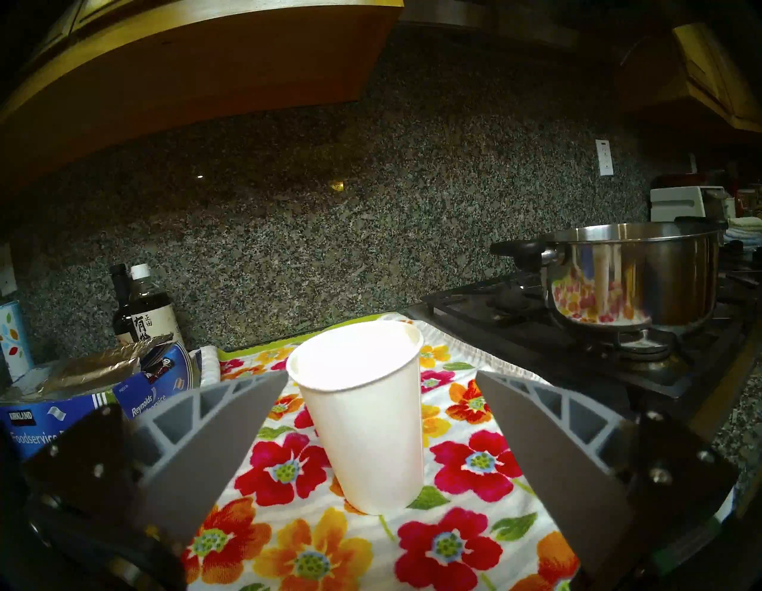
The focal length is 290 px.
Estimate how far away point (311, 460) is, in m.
0.23
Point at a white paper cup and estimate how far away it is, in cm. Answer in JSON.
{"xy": [363, 416], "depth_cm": 14.4}
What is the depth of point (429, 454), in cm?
21.9
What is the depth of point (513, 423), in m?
0.09
